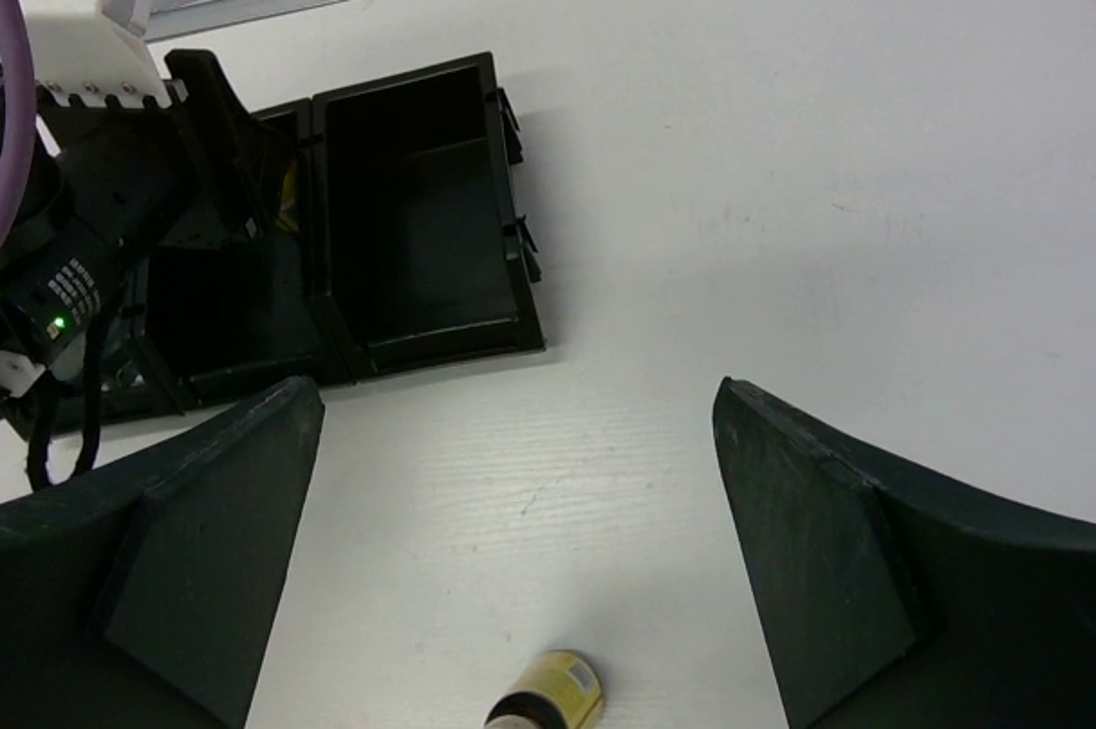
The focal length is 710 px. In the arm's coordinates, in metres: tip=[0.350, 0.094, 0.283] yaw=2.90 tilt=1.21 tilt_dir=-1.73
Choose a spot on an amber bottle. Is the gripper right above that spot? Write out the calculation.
Amber bottle: at (549, 699)
Going straight down, the gripper lands at: (625, 490)
Offset right in the picture ≈ -0.029 m
Offset up in the picture ≈ -0.092 m
Picture right, in the arm's axes = (cos(yaw), sin(yaw)) = (cos(2.90), sin(2.90)) = (-0.971, 0.239)
Picture up, in the arm's axes = (-sin(yaw), cos(yaw)) = (-0.239, -0.971)
Move = offset right · picture right + offset up · picture up = -0.029 · (-0.971, 0.239) + (-0.092) · (-0.239, -0.971) = (0.050, 0.082) m
New position = tip + move = (0.350, 0.094) + (0.050, 0.082) = (0.400, 0.176) m
Length of the move = √(0.050² + 0.082²) = 0.096 m
Lined up (within 0.02 m)? 0.096 ≥ 0.02, so no
